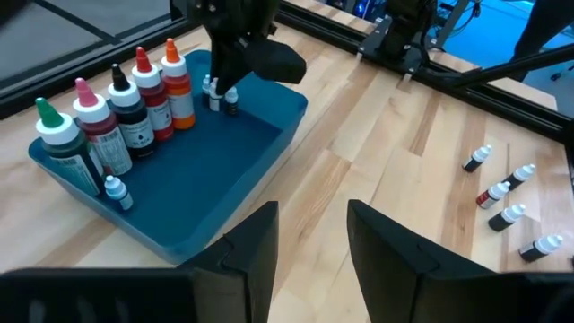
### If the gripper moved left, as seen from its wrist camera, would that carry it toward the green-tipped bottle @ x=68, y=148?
yes

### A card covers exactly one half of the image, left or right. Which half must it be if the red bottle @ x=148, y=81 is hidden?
left

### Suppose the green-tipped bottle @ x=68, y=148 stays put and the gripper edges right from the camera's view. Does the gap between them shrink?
no

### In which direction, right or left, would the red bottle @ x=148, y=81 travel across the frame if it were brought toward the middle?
right

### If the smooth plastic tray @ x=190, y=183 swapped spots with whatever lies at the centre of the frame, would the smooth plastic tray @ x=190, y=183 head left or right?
right

